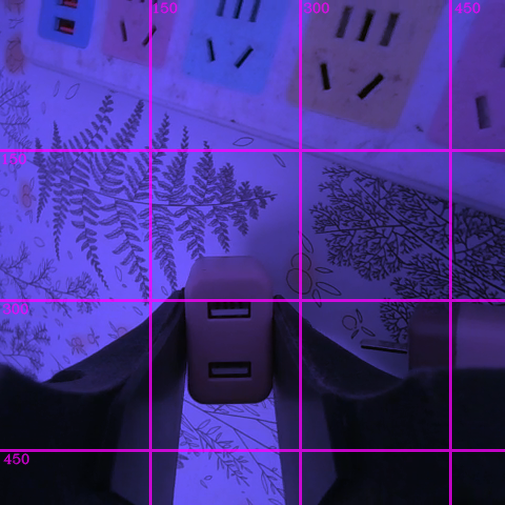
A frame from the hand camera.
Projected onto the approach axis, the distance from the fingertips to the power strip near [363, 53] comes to 3.0 centimeters.
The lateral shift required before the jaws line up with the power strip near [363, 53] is 3.6 centimeters right.
